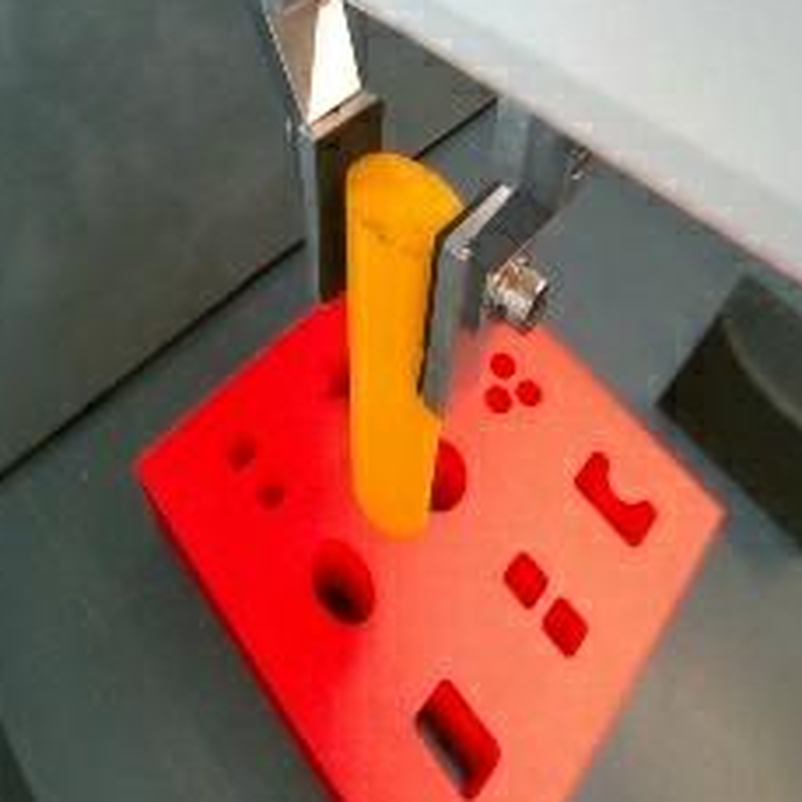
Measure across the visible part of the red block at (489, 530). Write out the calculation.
Physical size ≈ 23.0 cm
Edges: (281, 709), (624, 415)
Size in the image = √((624 − 281)² + (709 − 415)²) = 452 px
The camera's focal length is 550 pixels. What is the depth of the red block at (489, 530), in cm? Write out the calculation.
Distance = focal length × physical size / size in the image = 550 × 23.0 / 452 = 28.0 cm
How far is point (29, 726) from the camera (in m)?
0.276
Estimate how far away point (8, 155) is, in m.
0.306
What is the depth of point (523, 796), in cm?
23.7
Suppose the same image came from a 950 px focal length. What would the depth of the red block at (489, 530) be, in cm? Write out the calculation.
Distance = focal length × physical size / size in the image = 950 × 23.0 / 452 = 48.3 cm
